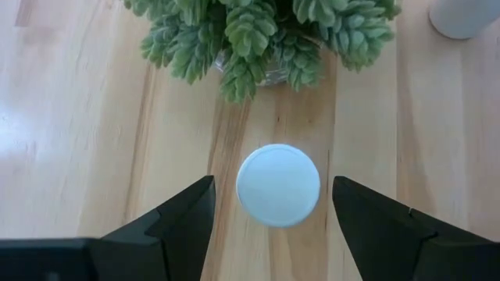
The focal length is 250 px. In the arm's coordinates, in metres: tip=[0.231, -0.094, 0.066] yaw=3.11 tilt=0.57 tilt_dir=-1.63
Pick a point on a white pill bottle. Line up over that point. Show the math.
White pill bottle: at (279, 185)
Spot straight below the gripper: (275, 187)
Gap right in the image ≈ 0.001 m
Gap up in the image ≈ 0.001 m
Image right, in the arm's axes = (cos(yaw), sin(yaw)) = (cos(3.11), sin(3.11)) = (-1.000, 0.032)
Image up, in the arm's axes = (-sin(yaw), cos(yaw)) = (-0.032, -1.000)
Move = gap right × image right + gap up × image up = 0.001 × (-1.000, 0.032) + 0.001 × (-0.032, -1.000) = (-0.001, -0.001) m
Goal = tip + move = (0.231, -0.094) + (-0.001, -0.001) = (0.230, -0.095) m
Distance to move = √((-0.001)² + (-0.001)²) = 0.001 m
Lined up before moving (within 0.02 m)? 0.001 < 0.02, so yes
